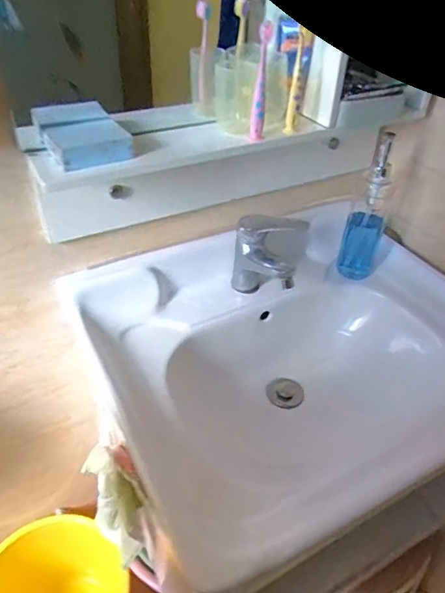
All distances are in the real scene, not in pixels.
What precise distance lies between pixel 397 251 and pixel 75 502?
0.908 metres

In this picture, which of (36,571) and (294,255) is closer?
(294,255)

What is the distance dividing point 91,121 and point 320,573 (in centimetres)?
80.0

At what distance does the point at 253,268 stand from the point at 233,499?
0.356 meters

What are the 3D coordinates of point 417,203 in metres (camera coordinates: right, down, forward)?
(0.357, -0.171, 0.851)

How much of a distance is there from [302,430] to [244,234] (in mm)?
380

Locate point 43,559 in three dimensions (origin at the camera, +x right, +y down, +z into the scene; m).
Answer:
(-0.436, 0.642, 1.134)

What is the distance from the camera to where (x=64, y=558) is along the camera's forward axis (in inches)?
45.11

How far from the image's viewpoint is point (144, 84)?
2.086 metres

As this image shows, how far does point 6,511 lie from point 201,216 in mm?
756

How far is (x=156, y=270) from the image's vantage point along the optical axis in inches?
29.64

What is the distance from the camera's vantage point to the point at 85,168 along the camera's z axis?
54.9 centimetres

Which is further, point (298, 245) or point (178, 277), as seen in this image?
point (298, 245)

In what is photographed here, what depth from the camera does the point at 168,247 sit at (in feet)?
2.443

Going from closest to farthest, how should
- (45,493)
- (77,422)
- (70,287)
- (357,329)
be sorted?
(70,287)
(357,329)
(77,422)
(45,493)

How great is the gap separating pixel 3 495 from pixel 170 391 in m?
0.566

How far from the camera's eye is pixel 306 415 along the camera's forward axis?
85.6 centimetres

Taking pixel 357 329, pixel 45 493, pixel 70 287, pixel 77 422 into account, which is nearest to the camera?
pixel 70 287

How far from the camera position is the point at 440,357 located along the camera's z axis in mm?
748

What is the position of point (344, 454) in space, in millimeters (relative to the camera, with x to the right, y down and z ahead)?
(214, 277, 816)

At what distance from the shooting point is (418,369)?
0.773 m

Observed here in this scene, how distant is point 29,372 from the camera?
793mm

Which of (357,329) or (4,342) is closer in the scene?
(4,342)
